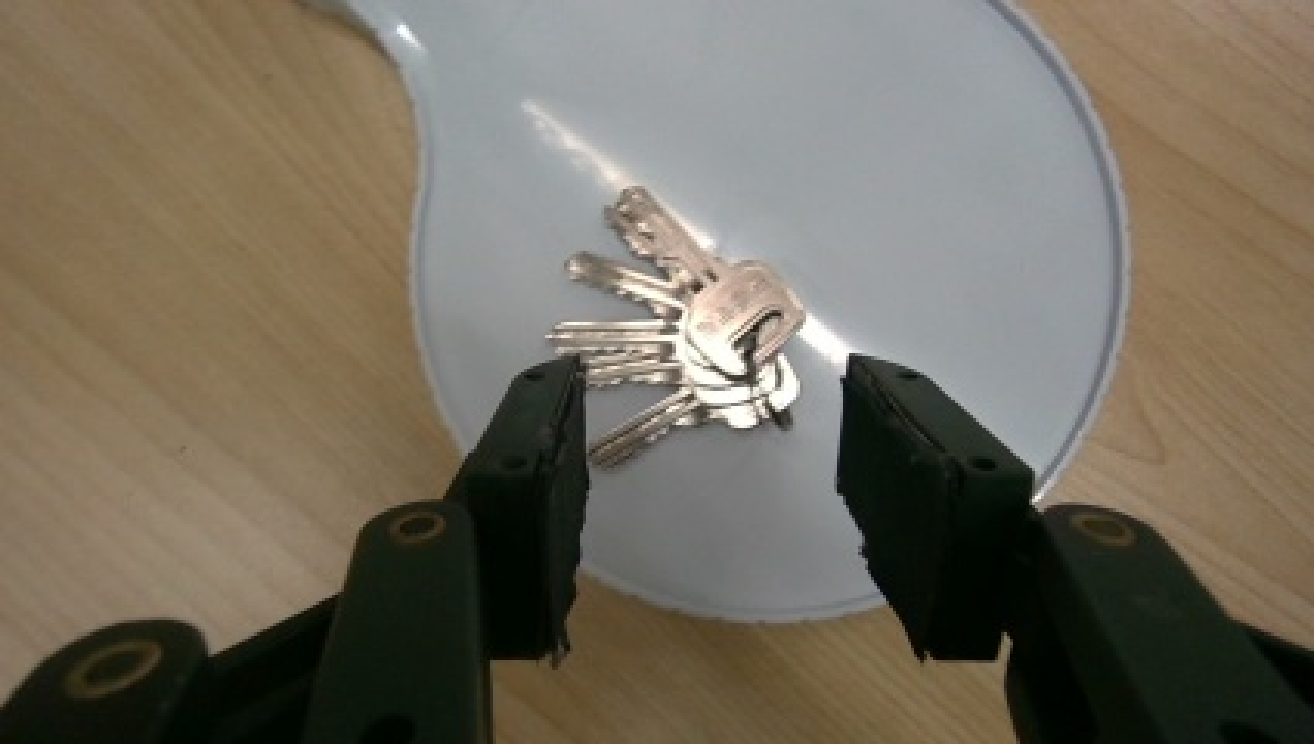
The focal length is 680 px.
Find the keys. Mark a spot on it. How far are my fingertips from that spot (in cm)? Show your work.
Where the fingertips would meet: pixel (709, 410), depth ≈ 11.2 cm
Keys: pixel (695, 333), depth ≈ 16.3 cm
Ahead = object depth - fingertip depth = 16.3 - 11.2 = 5.1 cm
Right of the fingertips ≈ 0.1 cm
Down from the fingertips ≈ -1.6 cm
Total distance = √(ahead² + right² + down²) = √(5.1² + 0.1² + (-1.6)²) = 5.3 cm
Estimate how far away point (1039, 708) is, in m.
0.065
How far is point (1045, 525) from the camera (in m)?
0.067
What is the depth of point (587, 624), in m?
0.172
